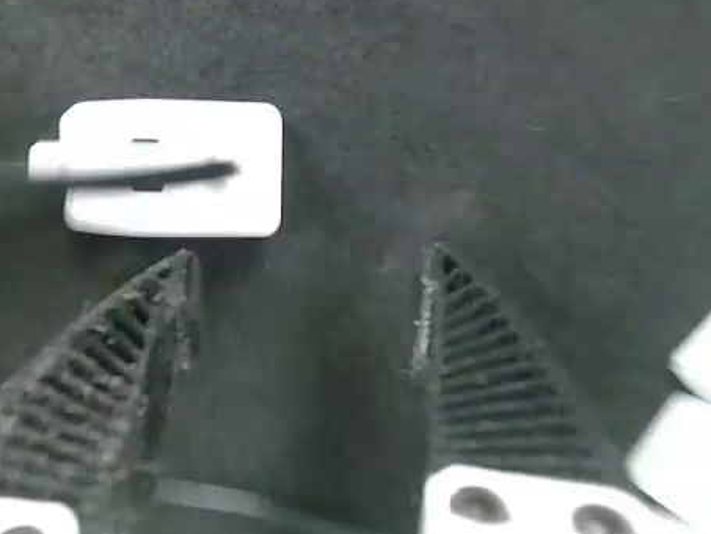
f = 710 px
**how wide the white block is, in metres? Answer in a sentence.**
That'd be about 0.032m.

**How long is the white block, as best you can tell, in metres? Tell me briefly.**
0.058m or so.

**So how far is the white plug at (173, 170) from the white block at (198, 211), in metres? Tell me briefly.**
Best guess: 0.011m.

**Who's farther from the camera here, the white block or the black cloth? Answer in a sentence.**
The black cloth sits farther back.

